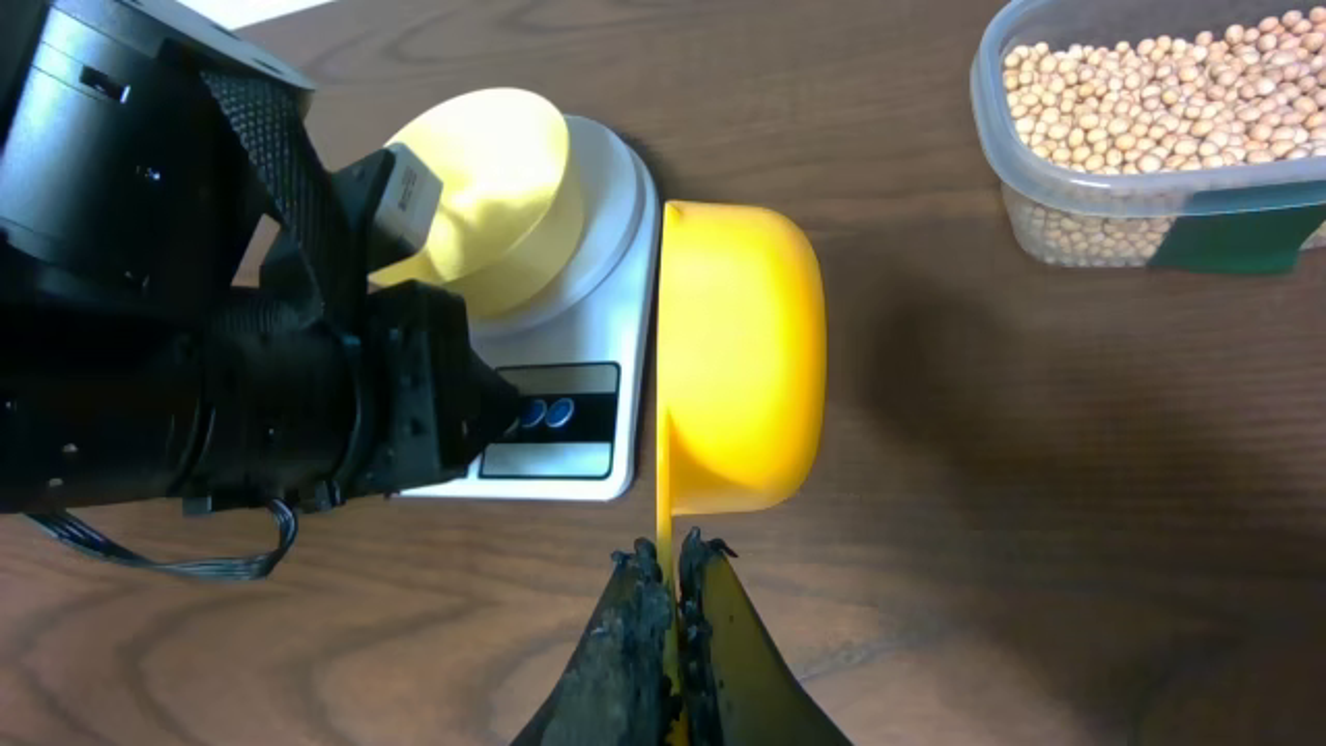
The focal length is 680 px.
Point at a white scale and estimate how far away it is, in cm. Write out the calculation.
Position in the image: (564, 345)
Opposite edges: (512, 499), (646, 166)
Apparent size = √((646 − 512)² + (499 − 166)²) = 359 px
Real size ≈ 18.6 cm
Depth = focal length × real size / apparent size = 680 × 18.6 / 359 = 35.2 cm
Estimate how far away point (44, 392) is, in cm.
13.7
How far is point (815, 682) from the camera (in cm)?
24.7
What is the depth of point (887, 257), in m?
0.32
